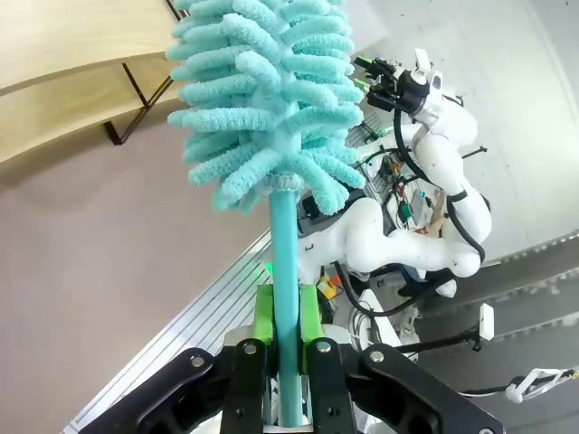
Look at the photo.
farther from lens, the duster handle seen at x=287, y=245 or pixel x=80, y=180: Pixel x=80, y=180.
